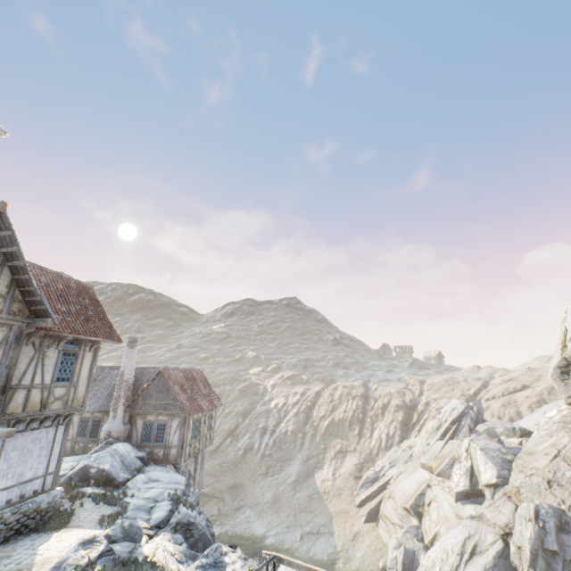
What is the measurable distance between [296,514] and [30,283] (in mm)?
34013

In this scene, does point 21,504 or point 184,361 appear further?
point 184,361

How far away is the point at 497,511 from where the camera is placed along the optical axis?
2002 centimetres

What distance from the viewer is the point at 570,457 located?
1923 centimetres

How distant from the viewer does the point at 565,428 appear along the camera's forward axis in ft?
70.4

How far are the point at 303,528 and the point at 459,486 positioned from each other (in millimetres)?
15460

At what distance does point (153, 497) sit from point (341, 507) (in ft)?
85.3

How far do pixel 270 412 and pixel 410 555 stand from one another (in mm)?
31570

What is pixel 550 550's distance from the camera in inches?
624

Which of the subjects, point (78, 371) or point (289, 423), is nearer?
point (78, 371)

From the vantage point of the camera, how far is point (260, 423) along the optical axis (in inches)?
1866

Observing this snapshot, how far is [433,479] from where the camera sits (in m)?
26.8

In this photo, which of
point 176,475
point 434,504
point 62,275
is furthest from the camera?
point 434,504

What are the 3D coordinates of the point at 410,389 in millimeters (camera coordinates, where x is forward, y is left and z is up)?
(56625, -24862, -20615)

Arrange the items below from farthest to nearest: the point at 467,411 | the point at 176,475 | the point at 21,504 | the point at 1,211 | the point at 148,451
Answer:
1. the point at 467,411
2. the point at 148,451
3. the point at 176,475
4. the point at 21,504
5. the point at 1,211

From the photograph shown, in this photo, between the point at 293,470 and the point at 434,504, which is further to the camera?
the point at 293,470

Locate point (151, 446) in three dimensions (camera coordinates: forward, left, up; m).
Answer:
(18.94, 8.91, -10.68)

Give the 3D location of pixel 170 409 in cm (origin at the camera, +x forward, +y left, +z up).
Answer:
(1939, 779, -845)

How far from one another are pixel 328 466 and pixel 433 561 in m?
19.6

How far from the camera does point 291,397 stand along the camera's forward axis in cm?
5638

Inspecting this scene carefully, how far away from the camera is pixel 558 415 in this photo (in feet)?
76.7

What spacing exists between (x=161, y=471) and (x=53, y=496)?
246 inches

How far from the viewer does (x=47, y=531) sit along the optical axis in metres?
10.4
